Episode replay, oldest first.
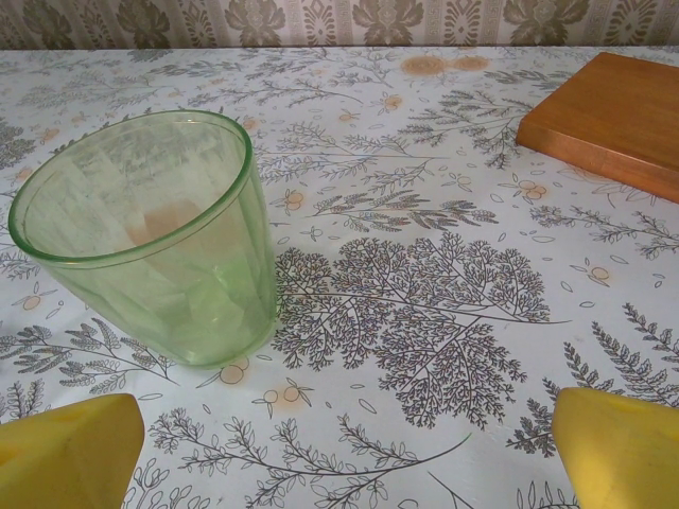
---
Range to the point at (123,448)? About 8.7cm.
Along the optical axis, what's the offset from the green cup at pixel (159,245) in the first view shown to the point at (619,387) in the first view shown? About 4.7cm.
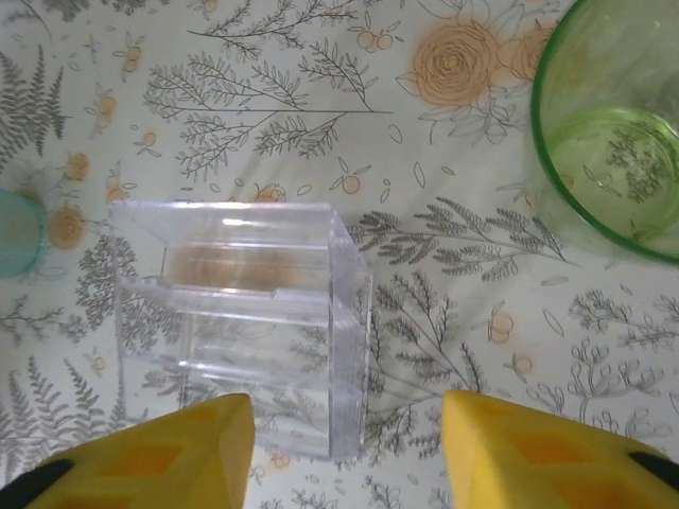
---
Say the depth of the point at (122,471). About 6.6cm.
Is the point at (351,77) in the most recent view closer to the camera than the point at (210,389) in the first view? Nope.
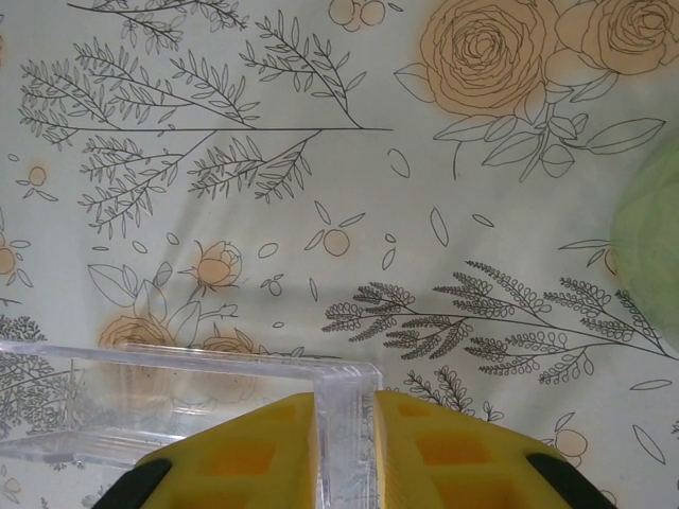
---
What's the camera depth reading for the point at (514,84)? About 12.6cm.
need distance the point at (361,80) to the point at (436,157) About 3.6cm.
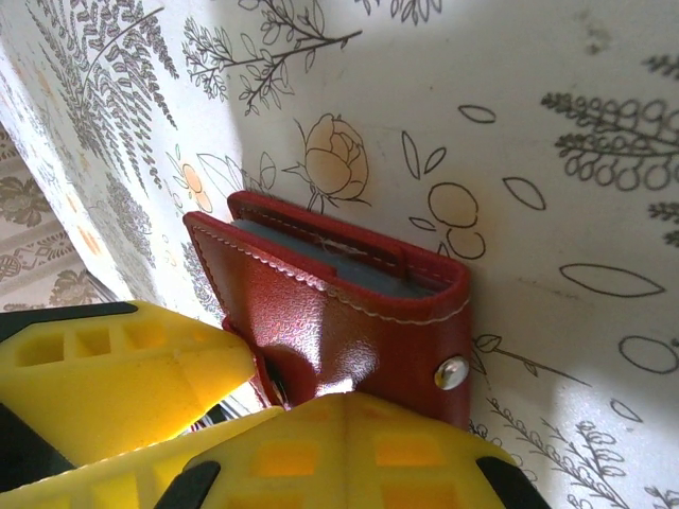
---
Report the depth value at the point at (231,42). About 8.5cm.
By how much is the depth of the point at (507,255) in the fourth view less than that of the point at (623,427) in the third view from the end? 11.3cm.
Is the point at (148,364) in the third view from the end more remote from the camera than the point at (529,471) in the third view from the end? Yep.
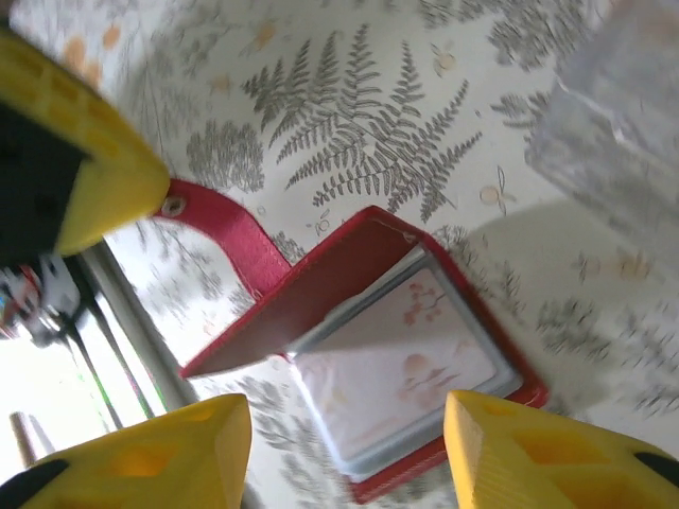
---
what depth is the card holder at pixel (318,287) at About 16.2cm.
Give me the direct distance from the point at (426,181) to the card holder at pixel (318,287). About 8.3cm.
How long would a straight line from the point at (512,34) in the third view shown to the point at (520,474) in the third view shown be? About 12.2cm.
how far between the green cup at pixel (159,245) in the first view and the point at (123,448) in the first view About 5.4cm.
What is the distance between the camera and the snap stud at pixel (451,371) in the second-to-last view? About 7.0cm.
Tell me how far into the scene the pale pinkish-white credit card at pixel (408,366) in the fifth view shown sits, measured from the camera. About 18.9cm.
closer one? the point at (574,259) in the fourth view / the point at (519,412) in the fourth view The point at (574,259) in the fourth view.
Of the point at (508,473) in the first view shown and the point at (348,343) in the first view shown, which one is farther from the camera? The point at (348,343) in the first view shown.
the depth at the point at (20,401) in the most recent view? About 34.9cm.
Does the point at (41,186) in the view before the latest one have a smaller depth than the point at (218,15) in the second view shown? Nope.
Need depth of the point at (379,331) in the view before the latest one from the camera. About 7.0cm.
